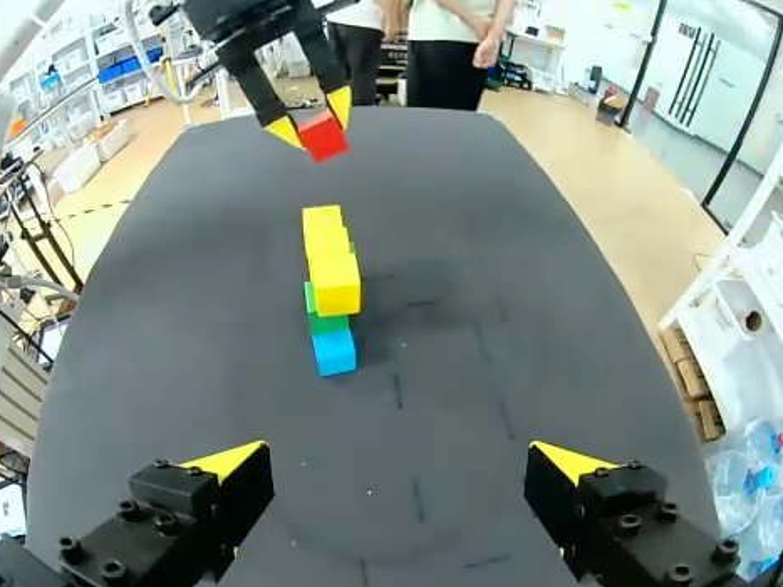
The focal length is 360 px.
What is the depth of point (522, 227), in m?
0.428
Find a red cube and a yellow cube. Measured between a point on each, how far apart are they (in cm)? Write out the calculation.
Red cube: at (321, 133), depth ≈ 23.4 cm
Yellow cube: at (336, 272), depth ≈ 23.0 cm
Offset in the image plane ≈ 11.1 cm
Depth offset = 23.4 - 23.0 = 0.4 cm
Distance = sqrt(offset in the image plane^2 + depth offset^2) = sqrt(11.1^2 + 0.4^2) = 11.1 cm
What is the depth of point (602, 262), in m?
0.407
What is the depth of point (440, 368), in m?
0.297
